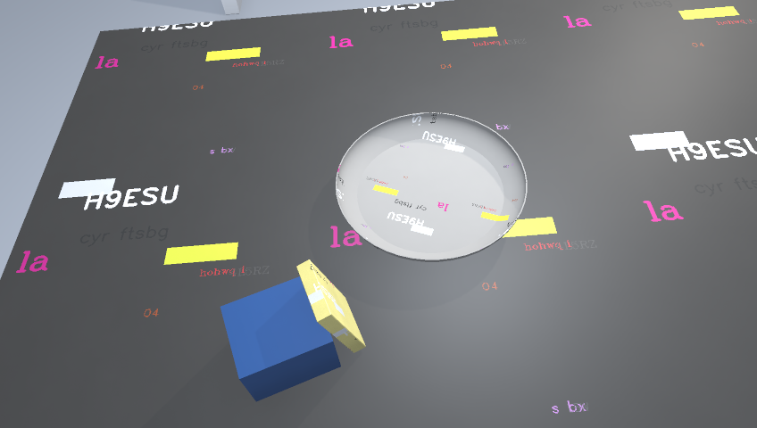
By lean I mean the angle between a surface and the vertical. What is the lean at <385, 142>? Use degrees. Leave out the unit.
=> 56
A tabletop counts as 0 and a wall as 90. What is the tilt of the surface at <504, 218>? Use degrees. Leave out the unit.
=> 33
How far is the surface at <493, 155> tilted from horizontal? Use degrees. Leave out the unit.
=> 33
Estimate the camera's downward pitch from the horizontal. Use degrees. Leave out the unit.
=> 54
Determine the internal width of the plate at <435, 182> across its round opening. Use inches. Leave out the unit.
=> 7
